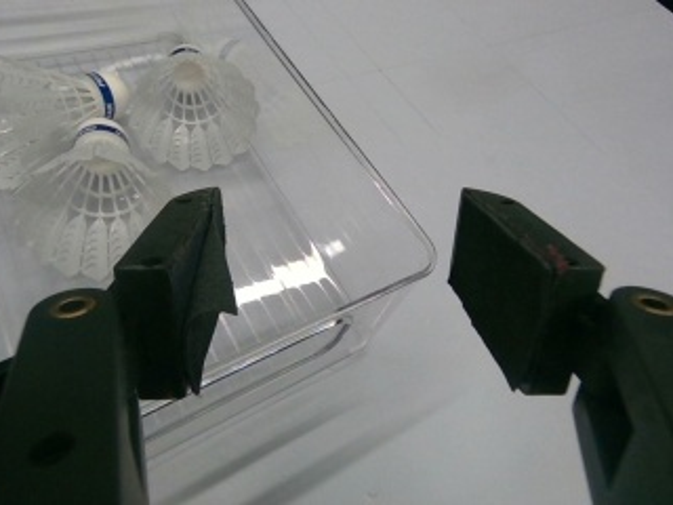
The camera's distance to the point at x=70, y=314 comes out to 7 centimeters.
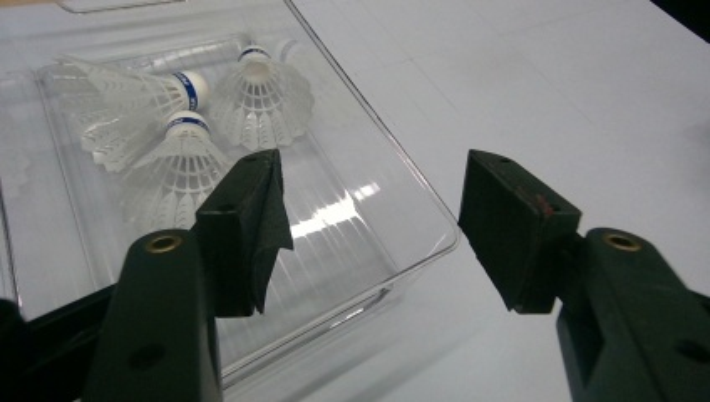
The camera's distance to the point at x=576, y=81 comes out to 36 centimeters.
